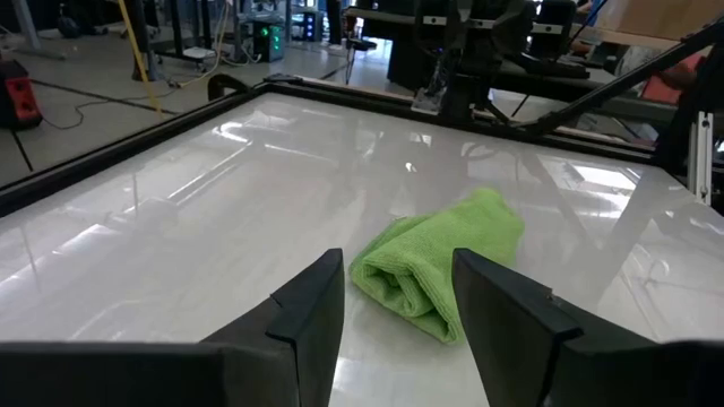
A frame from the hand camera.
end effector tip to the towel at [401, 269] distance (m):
0.15
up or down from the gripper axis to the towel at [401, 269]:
down
